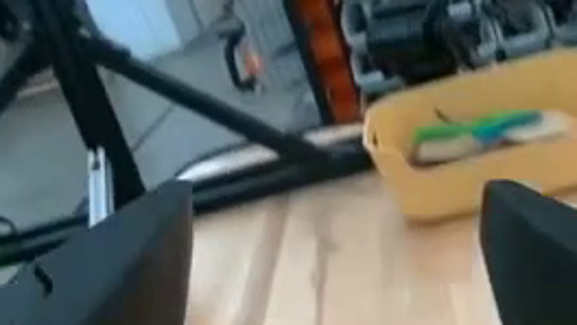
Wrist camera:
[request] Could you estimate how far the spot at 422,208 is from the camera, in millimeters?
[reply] about 597 millimeters
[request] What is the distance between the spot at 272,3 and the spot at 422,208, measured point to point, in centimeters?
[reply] about 238 centimeters
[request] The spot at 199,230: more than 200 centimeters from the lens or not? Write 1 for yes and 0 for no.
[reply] 0
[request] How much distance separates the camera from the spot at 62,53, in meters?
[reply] about 0.72 meters
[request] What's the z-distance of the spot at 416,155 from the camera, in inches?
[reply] about 24 inches
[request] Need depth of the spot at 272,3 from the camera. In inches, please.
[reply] about 113 inches
